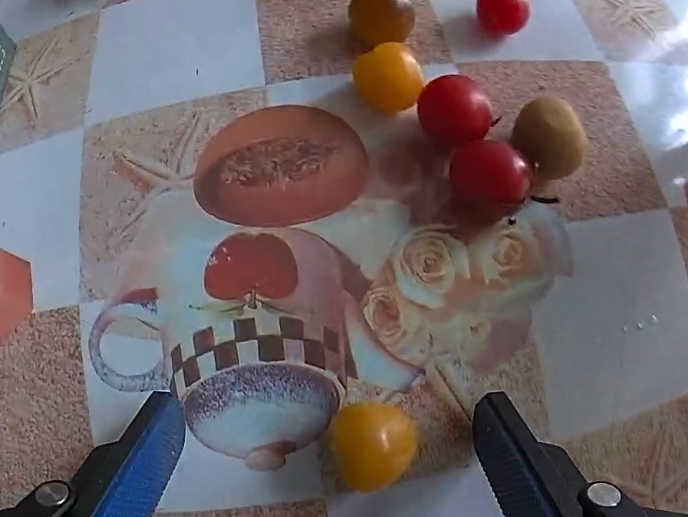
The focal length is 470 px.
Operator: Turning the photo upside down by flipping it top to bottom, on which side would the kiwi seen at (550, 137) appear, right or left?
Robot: right
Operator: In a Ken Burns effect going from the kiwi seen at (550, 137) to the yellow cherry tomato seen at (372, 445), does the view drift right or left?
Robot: left
